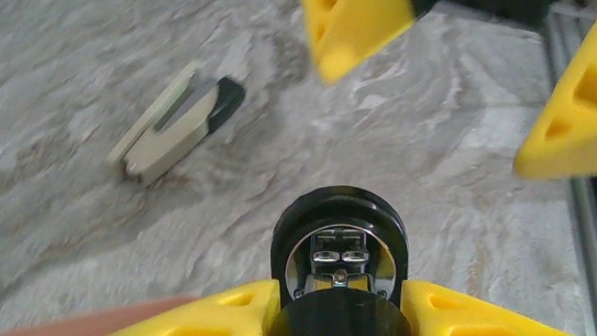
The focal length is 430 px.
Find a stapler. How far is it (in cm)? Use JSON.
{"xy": [195, 105], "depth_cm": 41.4}
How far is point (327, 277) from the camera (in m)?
0.101
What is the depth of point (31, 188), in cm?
36.5
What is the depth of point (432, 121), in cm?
46.5
